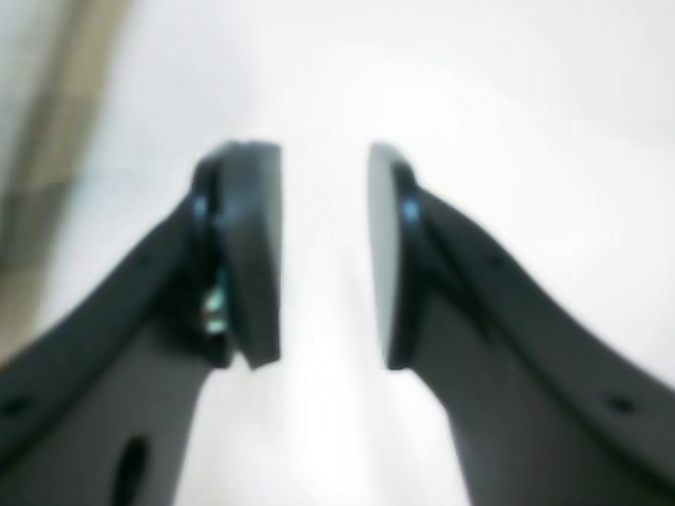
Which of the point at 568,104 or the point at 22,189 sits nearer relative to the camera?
the point at 22,189

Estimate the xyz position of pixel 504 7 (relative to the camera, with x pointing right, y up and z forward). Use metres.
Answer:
(0.055, 0.081, 0.174)

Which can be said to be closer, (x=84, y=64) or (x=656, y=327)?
(x=84, y=64)

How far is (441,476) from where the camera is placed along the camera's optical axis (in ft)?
0.616

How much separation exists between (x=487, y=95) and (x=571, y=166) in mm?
44

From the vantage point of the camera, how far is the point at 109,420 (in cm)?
6.5

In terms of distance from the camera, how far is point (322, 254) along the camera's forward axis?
0.159m

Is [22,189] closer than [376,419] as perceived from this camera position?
Yes

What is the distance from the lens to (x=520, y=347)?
66 millimetres

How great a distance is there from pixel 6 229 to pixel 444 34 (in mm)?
136

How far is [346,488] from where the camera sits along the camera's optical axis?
174 mm

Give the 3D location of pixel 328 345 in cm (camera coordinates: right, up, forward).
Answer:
(-0.3, -2.8, 16.4)

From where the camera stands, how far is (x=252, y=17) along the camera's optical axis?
14.2 centimetres

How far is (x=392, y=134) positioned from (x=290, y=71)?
3.7 cm

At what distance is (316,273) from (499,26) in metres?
0.101

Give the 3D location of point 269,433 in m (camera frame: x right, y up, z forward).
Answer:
(-0.020, -0.053, 0.161)

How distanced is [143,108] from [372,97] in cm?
6.6

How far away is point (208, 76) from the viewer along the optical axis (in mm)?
140

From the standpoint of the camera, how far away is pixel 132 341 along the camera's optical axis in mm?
68

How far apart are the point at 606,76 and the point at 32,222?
19.3 centimetres

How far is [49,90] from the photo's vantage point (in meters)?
0.125
